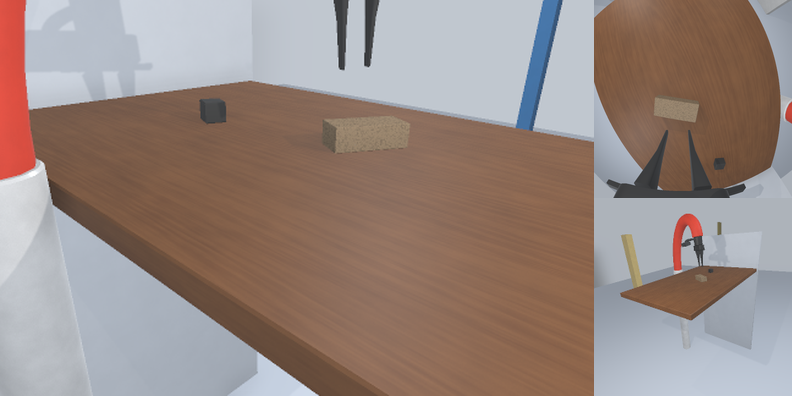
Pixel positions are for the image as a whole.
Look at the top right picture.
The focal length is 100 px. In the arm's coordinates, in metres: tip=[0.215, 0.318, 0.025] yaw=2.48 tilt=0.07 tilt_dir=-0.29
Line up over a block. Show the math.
Block: pixel (719, 164)
Spot straight below the gripper: (681, 117)
Error right in the picture ≈ 0.120 m
Error up in the picture ≈ -0.174 m
Picture right, in the arm's axes = (cos(yaw), sin(yaw)) = (cos(2.48), sin(2.48)) = (-0.789, 0.614)
Picture up, in the arm's axes = (-sin(yaw), cos(yaw)) = (-0.614, -0.789)
Move = error right * picture right + error up * picture up = 0.120 * (-0.789, 0.614) + (-0.174) * (-0.614, -0.789) = (0.012, 0.211) m
Goal = tip + move = (0.215, 0.318) + (0.012, 0.211) = (0.227, 0.529) m
Length of the move = sqrt(0.012^2 + 0.211^2) = 0.211 m
Lined up before moving (within 0.02 m)? 0.211 >= 0.02, so no
